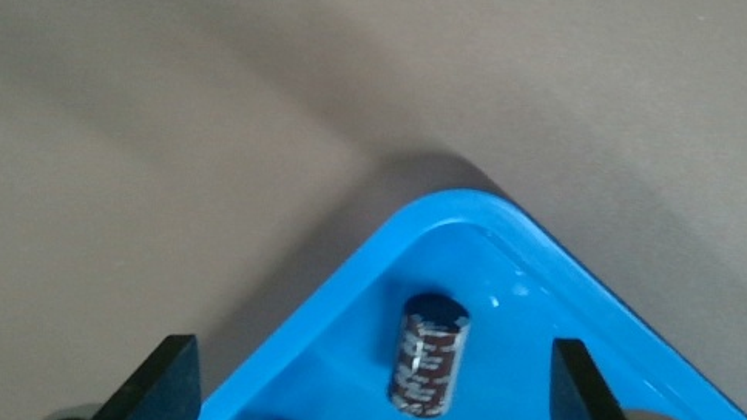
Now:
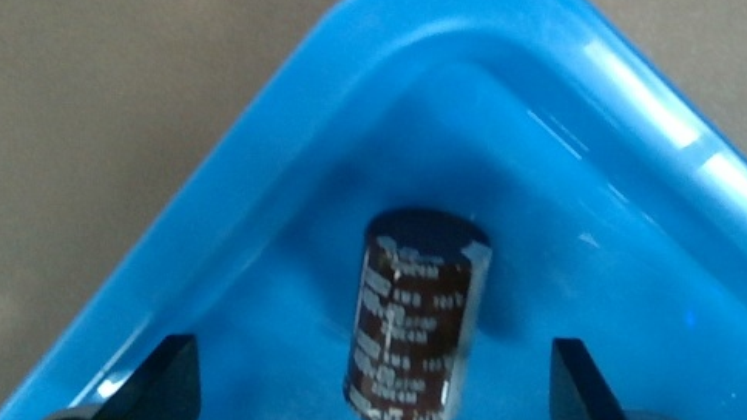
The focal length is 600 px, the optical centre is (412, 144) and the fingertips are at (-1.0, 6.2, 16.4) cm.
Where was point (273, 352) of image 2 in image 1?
[341, 374]
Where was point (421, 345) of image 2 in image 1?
[434, 371]
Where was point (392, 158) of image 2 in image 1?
[416, 269]
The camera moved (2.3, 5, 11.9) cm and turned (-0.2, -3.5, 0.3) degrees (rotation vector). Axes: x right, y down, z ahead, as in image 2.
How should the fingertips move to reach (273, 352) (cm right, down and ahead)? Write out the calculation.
In image 1: (341, 374)
Lens distortion: small
Corrected for the turn = (341, 374) rotated by (0.2, 3.5, -0.3) degrees = (379, 371)
Disparity in x = 379 - 273 = 106 px
Pixels from centre = 379 - 412 = -33 px
Depth = (focal length · move right - pixels from centre · move ahead) / disparity = (600 · 2.3 - (-33) · 11.9) / 106 = (1380 - (-392.7)) / 106 = 1772.7 / 106 = 16.7 cm
Right of the camera = (x - centre x) · depth / focal length = (273 - 412) · 16.7 / 600 = -3.9 cm
Down from the camera = (y - centre y) · depth / focal length = (352 - 144) · 16.7 / 600 = 5.8 cm
From the fingertips = (right, down, depth) - fingertips = (-3.9, 5.8, 16.7) - (-1.0, 6.2, 16.4) = (-2.9, -0.4, 0.3) cm
Would the fingertips close on that exact spot? maybe
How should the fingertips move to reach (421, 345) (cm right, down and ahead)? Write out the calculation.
In image 1: (434, 371)
Lens distortion: small
Corrected for the turn = (434, 371) rotated by (0.2, 3.5, -0.3) degrees = (472, 369)
Disparity in x = 472 - 421 = 51 px
Pixels from centre = 472 - 412 = 60 px
Depth = (focal length · move right - pixels from centre · move ahead) / disparity = (600 · 2.3 - 60 · 11.9) / 51 = (1380 - 714) / 51 = 666 / 51 = 13.1 cm
Right of the camera = (x - centre x) · depth / focal length = (421 - 412) · 13.1 / 600 = 0.2 cm
Down from the camera = (y - centre y) · depth / focal length = (345 - 144) · 13.1 / 600 = 4.4 cm
From the fingertips = (right, down, depth) - fingertips = (0.2, 4.4, 13.1) - (-1.0, 6.2, 16.4) = (1.2, -1.8, -3.3) cm
Would the fingertips close on that exact spot? no
